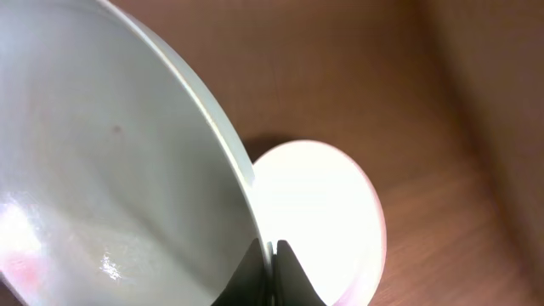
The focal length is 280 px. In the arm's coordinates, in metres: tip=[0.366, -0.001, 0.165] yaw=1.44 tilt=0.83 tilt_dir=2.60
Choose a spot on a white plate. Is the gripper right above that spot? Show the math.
White plate: at (111, 171)
Going straight down, the gripper lands at: (190, 245)
Error right in the image ≈ -0.057 m
Error up in the image ≈ 0.032 m
Image right, in the arm's axes = (cos(yaw), sin(yaw)) = (cos(1.44), sin(1.44)) = (0.130, 0.991)
Image up, in the arm's axes = (-sin(yaw), cos(yaw)) = (-0.991, 0.130)
Move = error right * image right + error up * image up = -0.057 * (0.130, 0.991) + 0.032 * (-0.991, 0.130) = (-0.039, -0.052) m
New position = tip + move = (0.366, -0.001) + (-0.039, -0.052) = (0.327, -0.053) m
Length of the move = sqrt((-0.039)^2 + (-0.052)^2) = 0.065 m
Lined up (within 0.02 m)? 0.065 >= 0.02, so no
